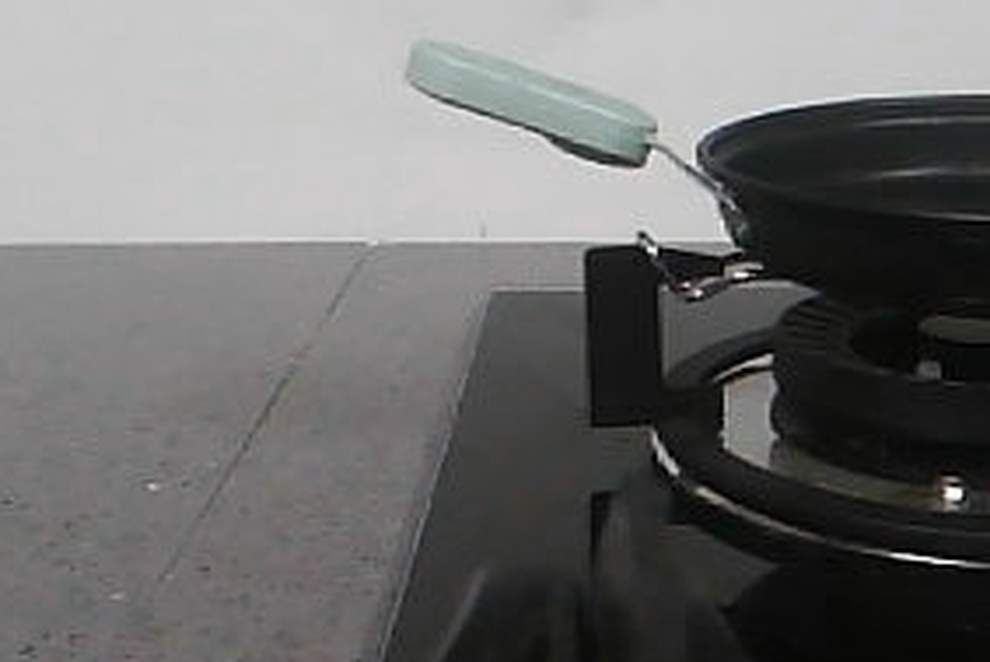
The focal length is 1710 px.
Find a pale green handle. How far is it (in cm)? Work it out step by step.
Pixel: (582, 117)
Edge pixels: (411, 61), (652, 145)
Size in pixels = sqrt((652 - 411)**2 + (145 - 61)**2) = 255 px
True size ~ 6.0 cm
Distance = focal length * true size / size in pixels = 1710 * 6.0 / 255 = 40.2 cm
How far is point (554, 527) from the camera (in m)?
0.429
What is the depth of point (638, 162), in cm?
41.2
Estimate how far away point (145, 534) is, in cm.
43.6
